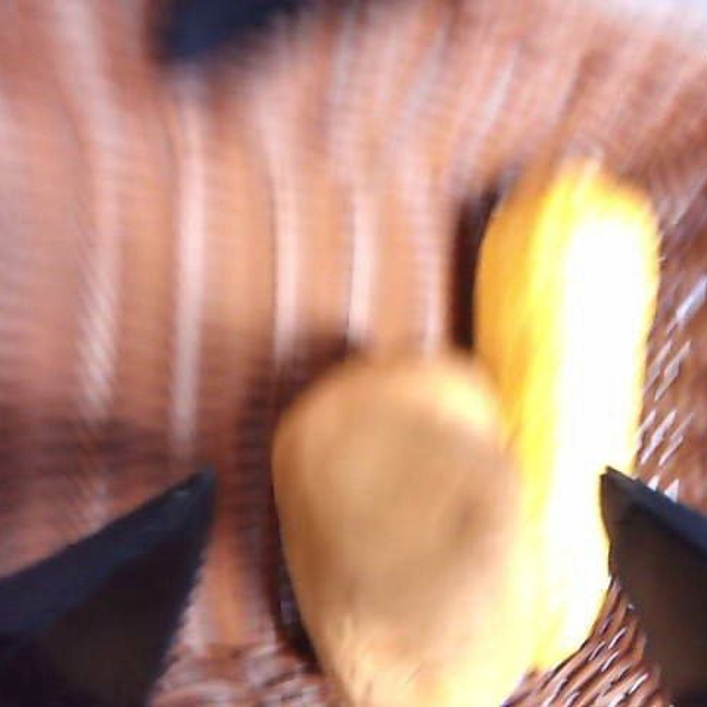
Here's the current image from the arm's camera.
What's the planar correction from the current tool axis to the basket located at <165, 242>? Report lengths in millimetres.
left by 66, up by 36
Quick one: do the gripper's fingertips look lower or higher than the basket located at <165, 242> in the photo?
lower
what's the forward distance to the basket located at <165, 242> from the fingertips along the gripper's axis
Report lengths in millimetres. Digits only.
69
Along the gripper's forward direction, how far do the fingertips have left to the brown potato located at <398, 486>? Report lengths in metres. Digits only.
0.026
